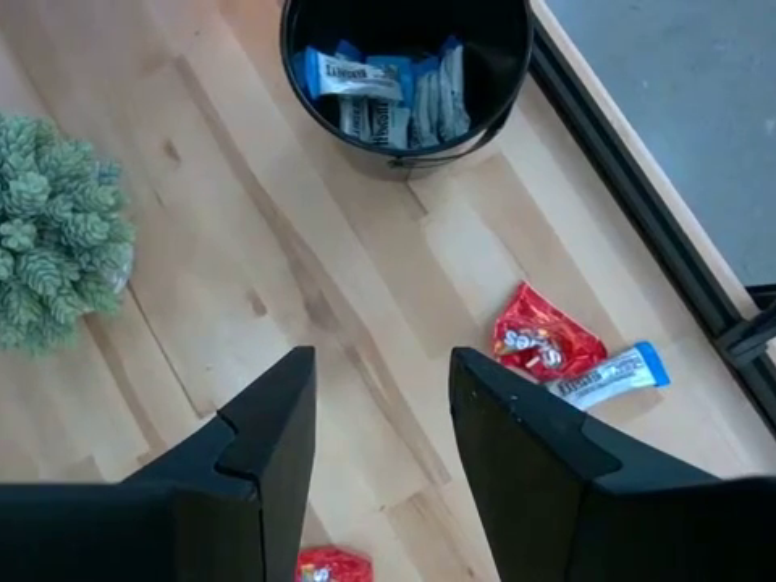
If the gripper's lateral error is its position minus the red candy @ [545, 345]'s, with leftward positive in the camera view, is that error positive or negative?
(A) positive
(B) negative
(A) positive
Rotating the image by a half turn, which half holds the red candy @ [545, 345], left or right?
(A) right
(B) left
(B) left
